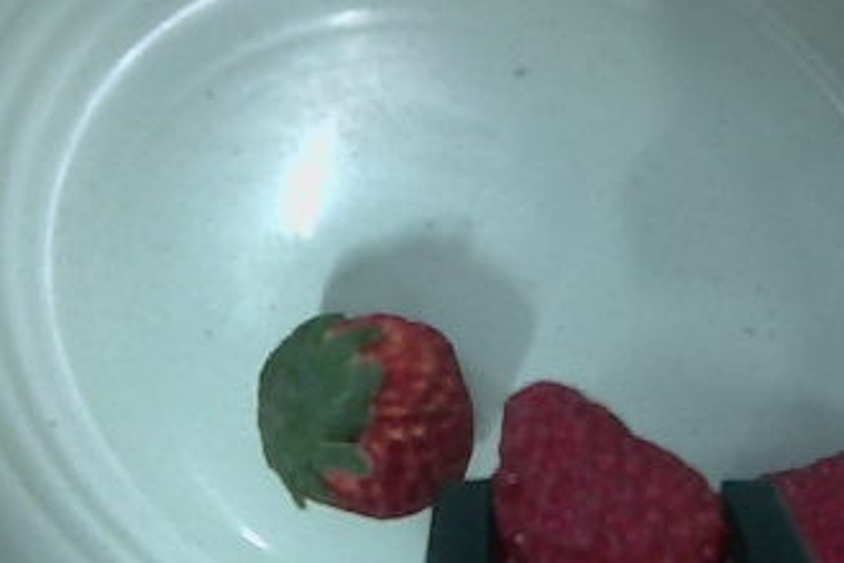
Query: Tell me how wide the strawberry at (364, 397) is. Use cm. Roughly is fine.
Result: 3
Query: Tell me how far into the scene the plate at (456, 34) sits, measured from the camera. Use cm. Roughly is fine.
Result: 16
